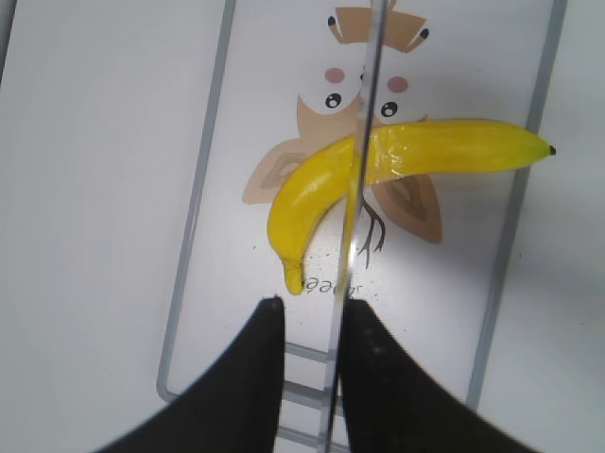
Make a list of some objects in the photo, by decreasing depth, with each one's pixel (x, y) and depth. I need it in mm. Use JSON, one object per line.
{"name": "white tray with grey border", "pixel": [285, 82], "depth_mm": 327}
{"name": "yellow banana", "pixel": [396, 151], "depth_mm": 283}

